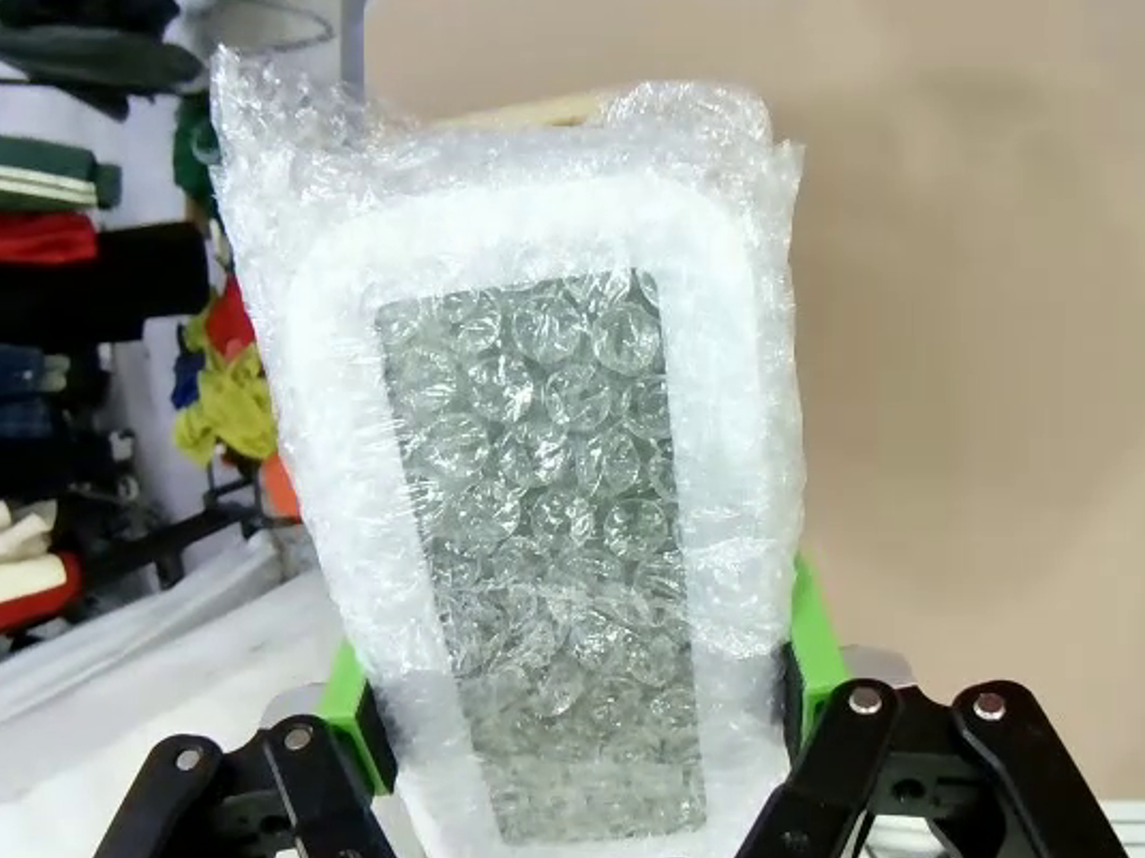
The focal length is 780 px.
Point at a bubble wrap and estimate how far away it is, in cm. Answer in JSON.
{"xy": [523, 332], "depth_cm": 10.2}
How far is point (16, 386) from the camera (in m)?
1.058
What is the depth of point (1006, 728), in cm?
8.7
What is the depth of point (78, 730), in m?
1.161
